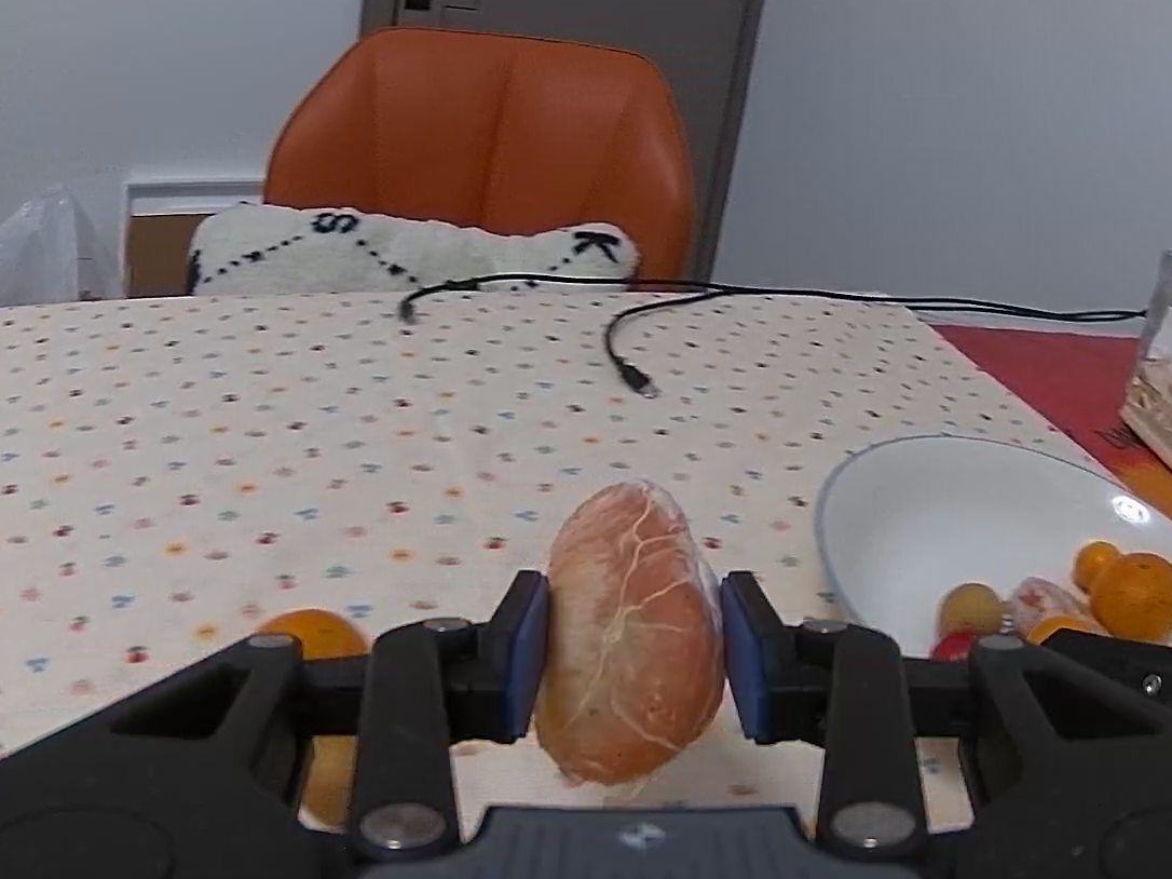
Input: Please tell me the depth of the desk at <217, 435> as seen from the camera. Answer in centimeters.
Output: 32.8 centimeters.
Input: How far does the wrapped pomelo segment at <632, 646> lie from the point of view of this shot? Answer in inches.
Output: 4.9 inches.
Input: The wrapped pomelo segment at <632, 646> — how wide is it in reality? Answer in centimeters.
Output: 2.9 centimeters.
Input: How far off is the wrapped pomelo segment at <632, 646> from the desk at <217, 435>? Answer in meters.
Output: 0.280 meters.
